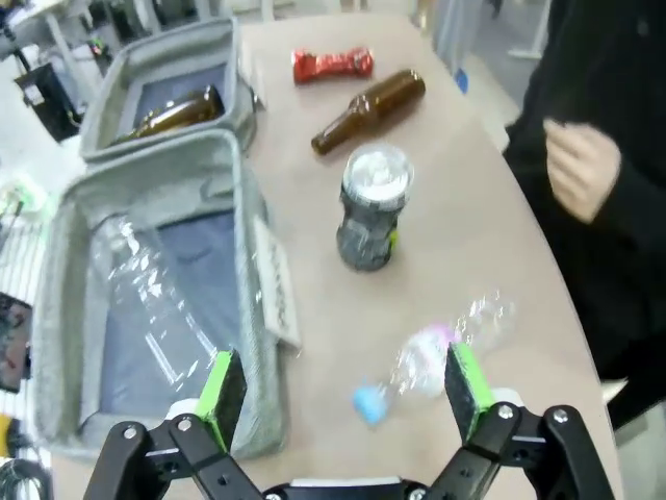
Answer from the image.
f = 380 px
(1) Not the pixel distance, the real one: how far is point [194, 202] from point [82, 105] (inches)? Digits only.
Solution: 87.0
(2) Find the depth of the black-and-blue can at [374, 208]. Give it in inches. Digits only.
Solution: 11.3
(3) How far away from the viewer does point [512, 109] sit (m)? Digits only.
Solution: 1.828
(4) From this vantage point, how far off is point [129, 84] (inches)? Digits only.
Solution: 21.9
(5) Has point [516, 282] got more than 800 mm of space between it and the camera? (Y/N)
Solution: N
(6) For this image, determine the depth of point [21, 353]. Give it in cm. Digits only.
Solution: 42.0
